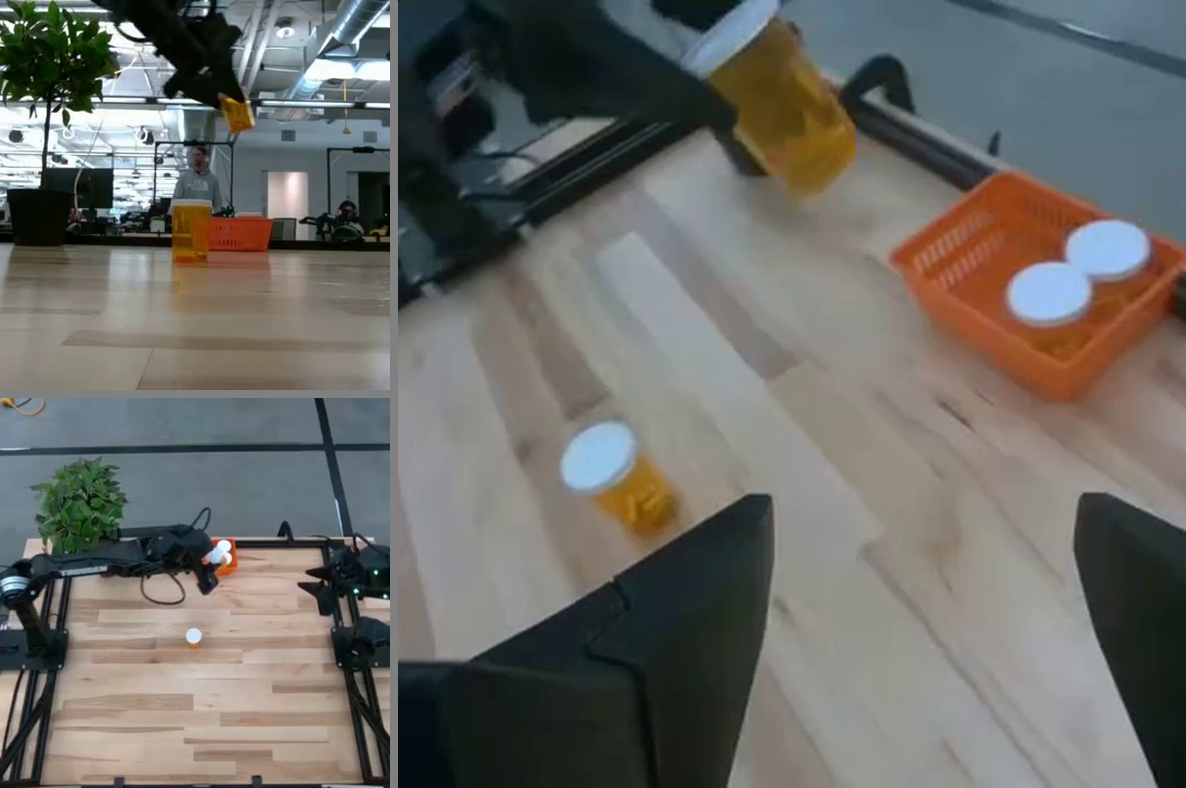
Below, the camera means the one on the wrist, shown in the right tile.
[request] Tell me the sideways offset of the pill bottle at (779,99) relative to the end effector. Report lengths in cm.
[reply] It comes to 4.1cm to the left.
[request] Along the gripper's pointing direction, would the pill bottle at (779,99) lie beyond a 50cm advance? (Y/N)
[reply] N.
